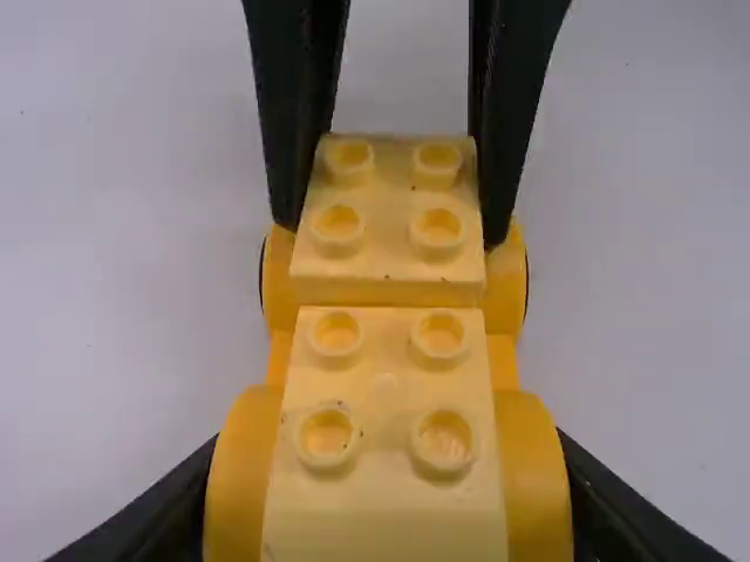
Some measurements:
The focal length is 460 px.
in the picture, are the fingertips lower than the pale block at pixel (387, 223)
yes
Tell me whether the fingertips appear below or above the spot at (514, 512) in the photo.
above
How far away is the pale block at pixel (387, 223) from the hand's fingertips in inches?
1.9
